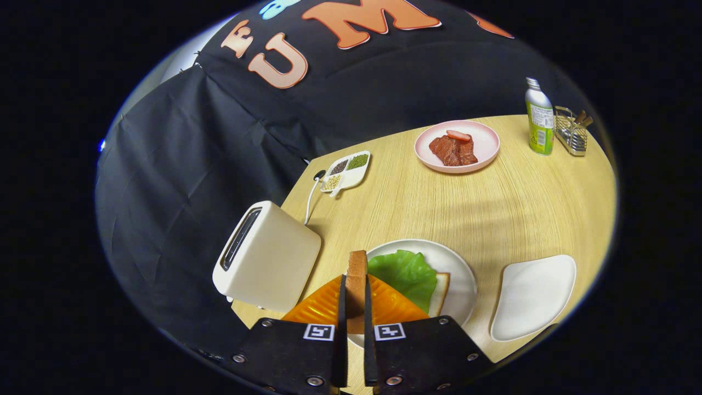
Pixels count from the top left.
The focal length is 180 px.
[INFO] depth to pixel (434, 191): 32 centimetres.
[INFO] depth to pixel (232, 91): 62 centimetres.
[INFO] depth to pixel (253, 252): 24 centimetres.
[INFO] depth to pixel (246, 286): 22 centimetres.
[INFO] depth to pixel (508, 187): 23 centimetres.
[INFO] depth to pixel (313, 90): 58 centimetres.
